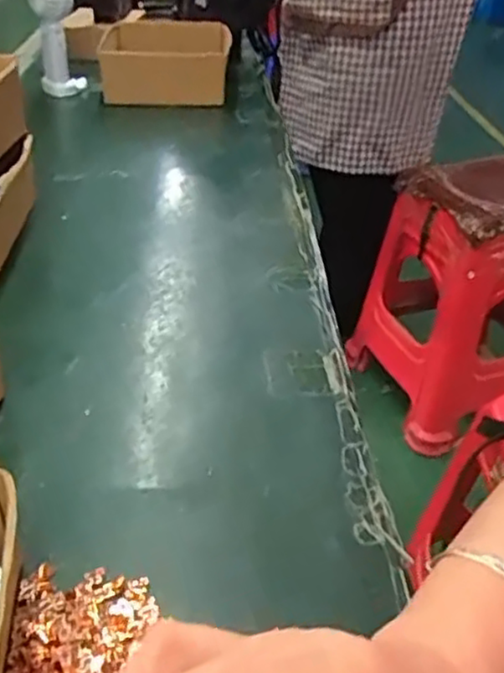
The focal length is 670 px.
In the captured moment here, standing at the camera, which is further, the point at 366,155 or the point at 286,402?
the point at 366,155

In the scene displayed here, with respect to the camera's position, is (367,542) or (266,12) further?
(266,12)

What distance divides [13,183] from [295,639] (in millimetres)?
459

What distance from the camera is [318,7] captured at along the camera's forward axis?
128.0 centimetres

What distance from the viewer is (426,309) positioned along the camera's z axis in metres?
1.642

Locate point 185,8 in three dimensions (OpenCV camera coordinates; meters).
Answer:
(-0.106, -0.521, 1.069)

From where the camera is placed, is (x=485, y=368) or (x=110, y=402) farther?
(x=485, y=368)

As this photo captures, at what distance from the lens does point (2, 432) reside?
1.355ft

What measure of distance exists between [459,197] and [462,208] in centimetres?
3.3

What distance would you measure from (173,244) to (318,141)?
34.13 inches

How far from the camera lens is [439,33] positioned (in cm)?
126.2

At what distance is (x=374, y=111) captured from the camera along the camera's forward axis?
1.318m

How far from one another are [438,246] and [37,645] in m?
1.137

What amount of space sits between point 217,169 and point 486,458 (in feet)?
1.552

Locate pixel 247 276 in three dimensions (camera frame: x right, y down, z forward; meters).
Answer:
(-0.004, -0.050, 0.570)

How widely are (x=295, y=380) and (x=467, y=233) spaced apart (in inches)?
33.24

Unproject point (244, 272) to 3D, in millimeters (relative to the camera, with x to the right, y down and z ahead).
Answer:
(-7, -55, 576)

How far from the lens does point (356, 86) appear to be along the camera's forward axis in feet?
4.294

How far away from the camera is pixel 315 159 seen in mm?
1409

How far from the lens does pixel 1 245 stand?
0.533 metres

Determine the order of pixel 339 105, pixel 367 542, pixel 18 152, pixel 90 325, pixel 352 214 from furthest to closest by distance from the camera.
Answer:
pixel 352 214 > pixel 339 105 > pixel 18 152 > pixel 90 325 > pixel 367 542

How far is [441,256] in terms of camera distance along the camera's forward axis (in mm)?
1309

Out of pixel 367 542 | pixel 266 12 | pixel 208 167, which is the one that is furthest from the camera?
pixel 266 12
